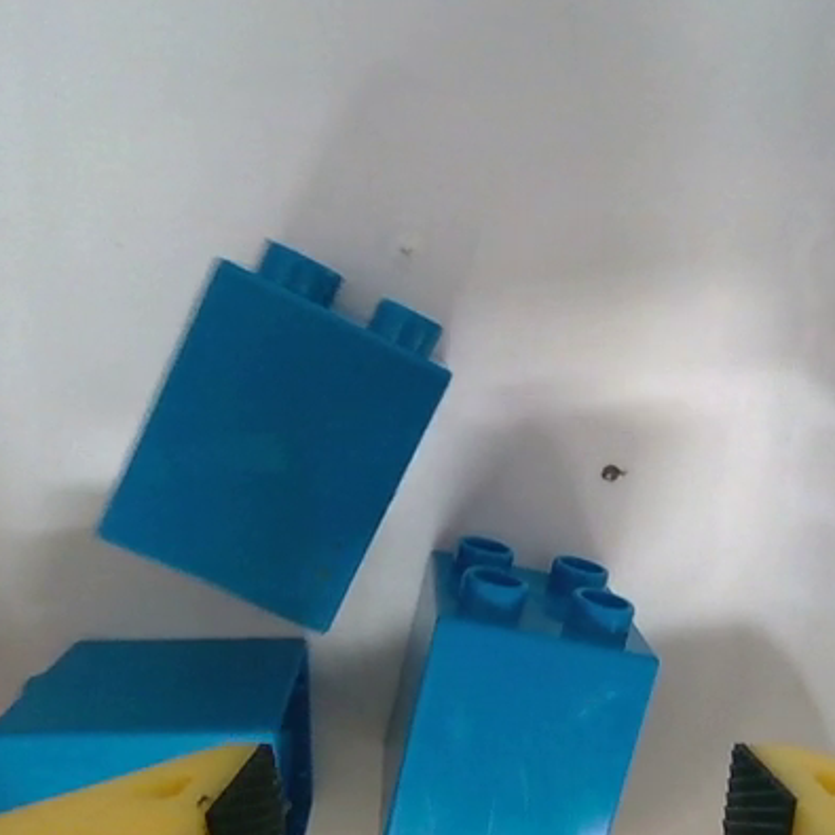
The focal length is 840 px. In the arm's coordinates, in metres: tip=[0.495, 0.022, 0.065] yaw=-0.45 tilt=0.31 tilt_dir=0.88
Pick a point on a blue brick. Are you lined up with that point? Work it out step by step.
Blue brick: pixel (527, 683)
Going straight down, the gripper lands at: (495, 713)
Gap right in the picture ≈ 0.004 m
Gap up in the picture ≈ 0.004 m
Picture right, in the arm's axes = (cos(yaw), sin(yaw)) = (cos(-0.45), sin(-0.45)) = (0.900, -0.435)
Picture up, in the arm's axes = (-sin(yaw), cos(yaw)) = (0.435, 0.900)
Move = gap right · picture right + gap up · picture up = 0.004 · (0.900, -0.435) + 0.004 · (0.435, 0.900) = (0.005, 0.002) m
Goal = tip + move = (0.495, 0.022) + (0.005, 0.002) = (0.500, 0.024) m
Distance to move = √(0.005² + 0.002²) = 0.005 m
Lined up (within 0.02 m)? 0.005 < 0.02, so yes
